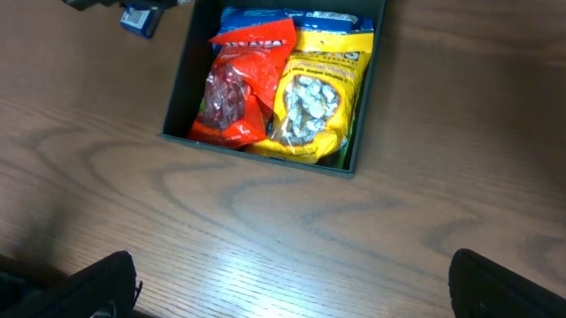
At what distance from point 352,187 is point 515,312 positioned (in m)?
0.30

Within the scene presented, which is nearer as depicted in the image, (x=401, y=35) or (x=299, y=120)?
(x=299, y=120)

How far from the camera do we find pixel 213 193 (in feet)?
1.29

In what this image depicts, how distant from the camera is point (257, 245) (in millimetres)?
376

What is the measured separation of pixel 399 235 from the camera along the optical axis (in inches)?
13.70

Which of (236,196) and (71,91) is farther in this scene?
(71,91)

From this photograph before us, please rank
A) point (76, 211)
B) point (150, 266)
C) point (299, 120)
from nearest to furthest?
1. point (299, 120)
2. point (150, 266)
3. point (76, 211)

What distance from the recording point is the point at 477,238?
333mm

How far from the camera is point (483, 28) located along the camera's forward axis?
0.36 m

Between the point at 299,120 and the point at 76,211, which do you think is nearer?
the point at 299,120

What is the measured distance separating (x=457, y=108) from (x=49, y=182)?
1.725 ft

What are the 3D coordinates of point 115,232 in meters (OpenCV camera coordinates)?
(-0.213, 0.093, 0.412)

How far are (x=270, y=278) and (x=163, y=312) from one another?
0.14 metres

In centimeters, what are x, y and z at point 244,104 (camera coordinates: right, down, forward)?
(-4.1, -5.7, 33.9)

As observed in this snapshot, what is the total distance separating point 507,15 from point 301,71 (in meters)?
0.25

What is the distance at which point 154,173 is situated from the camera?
412mm

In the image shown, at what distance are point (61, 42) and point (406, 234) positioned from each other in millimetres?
532

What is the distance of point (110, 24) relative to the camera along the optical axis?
0.45 m

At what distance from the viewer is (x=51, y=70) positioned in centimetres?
46.3

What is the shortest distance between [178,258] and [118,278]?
32.6 centimetres

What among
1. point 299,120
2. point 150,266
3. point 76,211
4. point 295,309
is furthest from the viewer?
point 76,211

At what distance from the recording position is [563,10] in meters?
0.34

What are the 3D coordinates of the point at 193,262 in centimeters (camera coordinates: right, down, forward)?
(-10.7, 12.5, 38.8)
